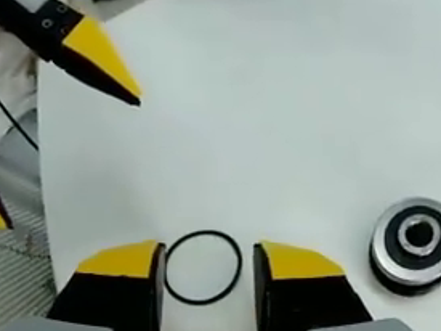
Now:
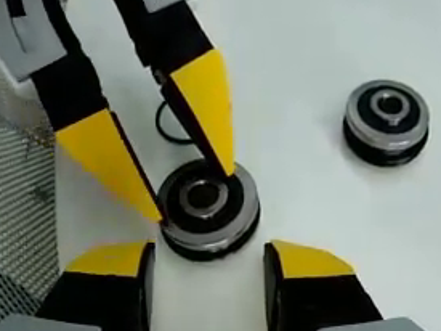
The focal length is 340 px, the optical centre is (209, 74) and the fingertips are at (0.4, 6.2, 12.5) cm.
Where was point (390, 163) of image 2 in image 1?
[420, 291]
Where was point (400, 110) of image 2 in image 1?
[430, 239]
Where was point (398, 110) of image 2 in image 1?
[429, 240]
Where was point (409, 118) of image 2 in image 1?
[440, 246]
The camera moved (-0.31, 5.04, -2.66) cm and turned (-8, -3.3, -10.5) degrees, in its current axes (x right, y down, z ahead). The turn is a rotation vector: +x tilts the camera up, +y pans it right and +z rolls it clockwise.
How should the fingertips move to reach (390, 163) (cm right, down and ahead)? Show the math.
Match in image 1: (420, 291)
Lens distortion: too large to triangulate
Depth ≈ 13.3 cm
Right of the camera ≈ 8.1 cm
Down from the camera ≈ 3.9 cm
From the fingertips = (right, down, depth) − fingertips = (8.1, 3.9, 13.3) − (0.4, 6.2, 12.5) = (7.7, -2.3, 0.8) cm
Between the fingers? no
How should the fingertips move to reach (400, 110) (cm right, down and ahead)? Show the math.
Match in image 1: (430, 239)
Lens distortion: too large to triangulate
Depth ≈ 13.7 cm
Right of the camera ≈ 8.7 cm
Down from the camera ≈ 1.6 cm
From the fingertips = (right, down, depth) − fingertips = (8.7, 1.6, 13.7) − (0.4, 6.2, 12.5) = (8.3, -4.6, 1.2) cm
Between the fingers? no
